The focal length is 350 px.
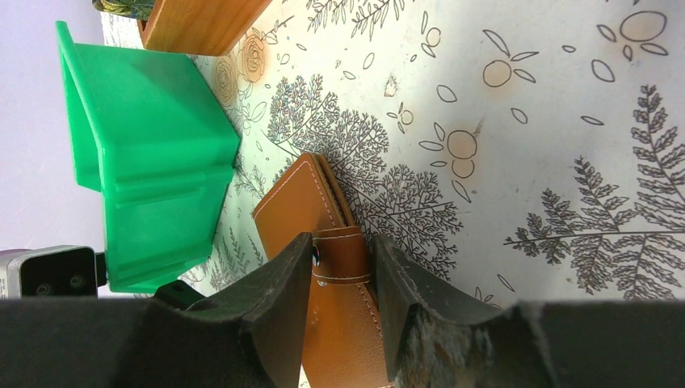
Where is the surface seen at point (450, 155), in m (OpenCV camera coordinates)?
(0.036, -0.015, 0.121)

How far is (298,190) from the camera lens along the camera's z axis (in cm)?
16.2

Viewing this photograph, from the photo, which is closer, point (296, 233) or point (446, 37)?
point (446, 37)

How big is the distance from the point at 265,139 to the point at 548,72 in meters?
0.153

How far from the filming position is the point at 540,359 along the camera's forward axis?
0.100 feet

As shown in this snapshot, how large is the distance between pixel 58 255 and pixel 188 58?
160mm

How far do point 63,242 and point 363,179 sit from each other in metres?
0.602

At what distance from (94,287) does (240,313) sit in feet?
0.728

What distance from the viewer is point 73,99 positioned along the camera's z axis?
0.245m

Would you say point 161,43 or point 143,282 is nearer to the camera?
point 161,43

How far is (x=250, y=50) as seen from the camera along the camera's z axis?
0.203 m

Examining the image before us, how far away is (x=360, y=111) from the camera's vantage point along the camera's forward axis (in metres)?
0.148

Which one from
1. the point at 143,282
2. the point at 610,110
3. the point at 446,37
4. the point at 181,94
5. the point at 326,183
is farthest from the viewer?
the point at 143,282

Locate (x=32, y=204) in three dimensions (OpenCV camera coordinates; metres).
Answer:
(-0.456, 0.009, 0.503)

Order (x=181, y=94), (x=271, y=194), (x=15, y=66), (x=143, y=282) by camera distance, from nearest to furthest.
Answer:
(x=271, y=194), (x=181, y=94), (x=143, y=282), (x=15, y=66)

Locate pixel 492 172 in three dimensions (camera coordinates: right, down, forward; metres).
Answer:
(0.047, -0.008, 0.111)

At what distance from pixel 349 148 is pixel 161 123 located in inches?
4.80

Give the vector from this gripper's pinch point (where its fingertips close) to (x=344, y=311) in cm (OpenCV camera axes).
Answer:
(0.0, 3.0, 0.0)

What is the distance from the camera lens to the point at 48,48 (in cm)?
45.9

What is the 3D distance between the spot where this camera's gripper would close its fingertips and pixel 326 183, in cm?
2.6

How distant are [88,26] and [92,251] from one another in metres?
0.412

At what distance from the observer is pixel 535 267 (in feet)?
0.349

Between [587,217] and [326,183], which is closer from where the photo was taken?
[587,217]

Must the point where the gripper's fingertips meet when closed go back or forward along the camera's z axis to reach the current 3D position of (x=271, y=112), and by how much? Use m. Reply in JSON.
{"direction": "forward", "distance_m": 0.049}

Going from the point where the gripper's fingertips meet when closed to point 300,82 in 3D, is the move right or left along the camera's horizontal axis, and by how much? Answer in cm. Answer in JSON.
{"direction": "left", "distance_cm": 2.2}

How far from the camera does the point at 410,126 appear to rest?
0.131 meters

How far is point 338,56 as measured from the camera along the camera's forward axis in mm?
151
